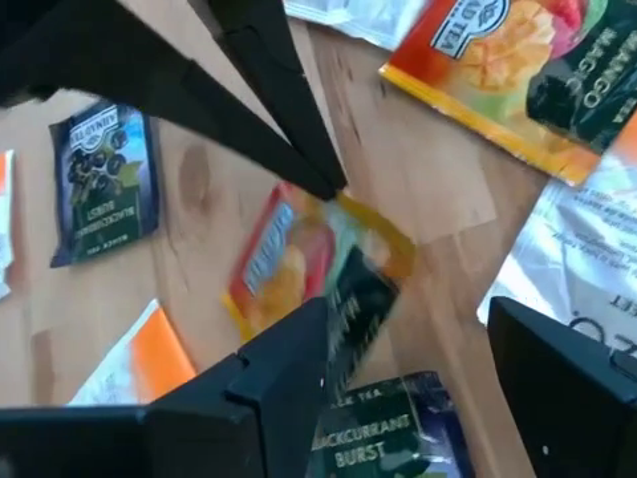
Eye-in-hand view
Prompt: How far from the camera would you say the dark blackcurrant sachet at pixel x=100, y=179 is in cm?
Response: 19.6 centimetres.

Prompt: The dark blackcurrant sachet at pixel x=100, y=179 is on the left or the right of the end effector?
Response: Left.

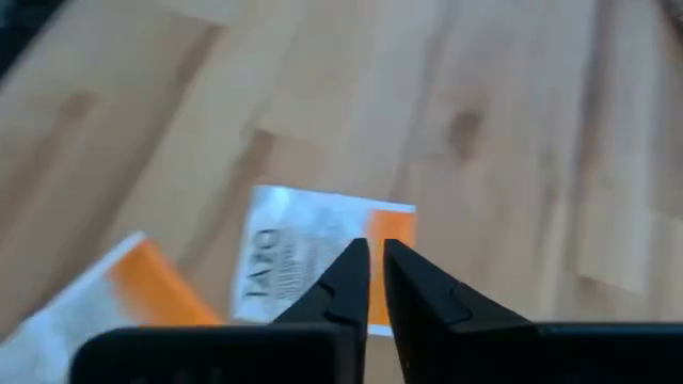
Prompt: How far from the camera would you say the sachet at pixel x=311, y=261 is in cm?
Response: 16.7 centimetres.

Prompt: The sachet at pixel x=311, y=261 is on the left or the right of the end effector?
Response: Left.

